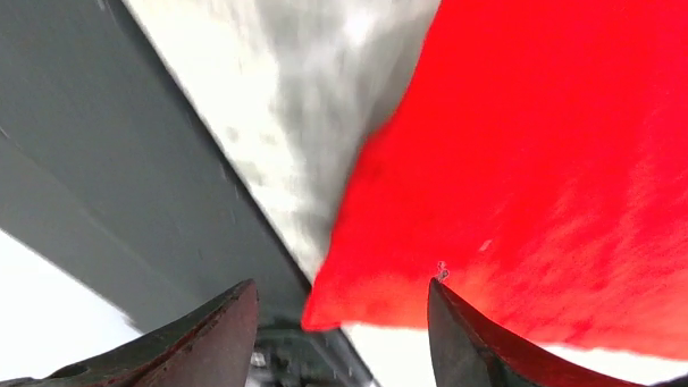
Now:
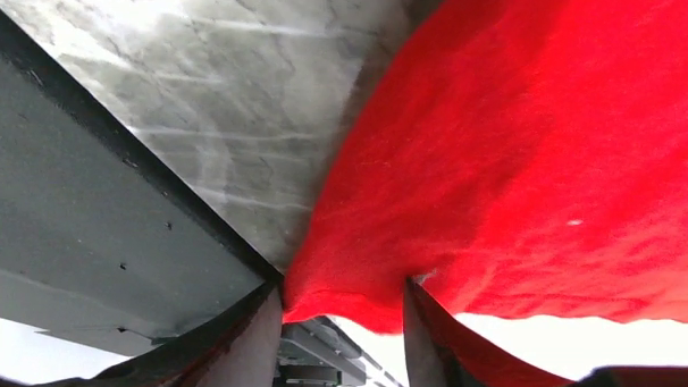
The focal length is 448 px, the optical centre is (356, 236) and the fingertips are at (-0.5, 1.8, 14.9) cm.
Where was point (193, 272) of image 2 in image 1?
[244, 261]
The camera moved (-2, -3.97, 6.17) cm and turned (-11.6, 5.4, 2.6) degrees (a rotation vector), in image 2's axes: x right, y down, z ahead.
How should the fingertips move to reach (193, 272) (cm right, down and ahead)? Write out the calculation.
Same point in image 1: (244, 261)
Lens distortion: small
With the camera's turn undone = (244, 261) rotated by (11.6, -5.4, -2.6) degrees = (196, 175)
Disparity in y = 175 − 272 = -97 px
Pixels from centre = 175 − 236 = -61 px
Depth = (focal length × move down − pixels from centre × move ahead) ÷ disparity = (448 × (-3.97) − (-61) × 6.17) ÷ (-97) = (-1778.56 − (-376.37)) ÷ (-97) = -1402.19 ÷ (-97) = 14.5 cm
Right of the camera = (x − centre x) × depth ÷ focal length = (193 − 356) × 14.5 ÷ 448 = -5.3 cm
Down from the camera = (y − centre y) × depth ÷ focal length = (272 − 236) × 14.5 ÷ 448 = 1.2 cm
From the fingertips = (right, down, depth) − fingertips = (-5.3, 1.2, 14.5) − (-0.5, 1.8, 14.9) = (-4.8, -0.6, -0.4) cm
If I closed now, would that point be between the fingertips? maybe
